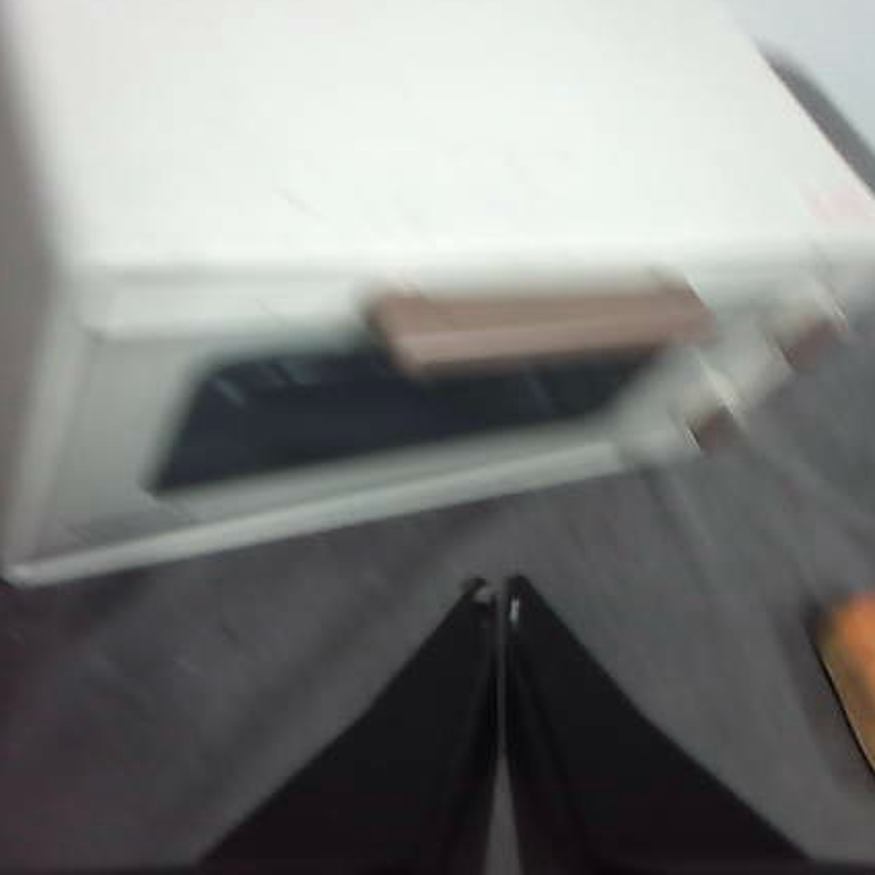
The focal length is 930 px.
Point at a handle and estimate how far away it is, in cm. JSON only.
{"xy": [433, 334], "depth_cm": 26.7}
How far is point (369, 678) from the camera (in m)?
0.403
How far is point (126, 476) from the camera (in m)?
0.314
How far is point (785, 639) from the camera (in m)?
0.530
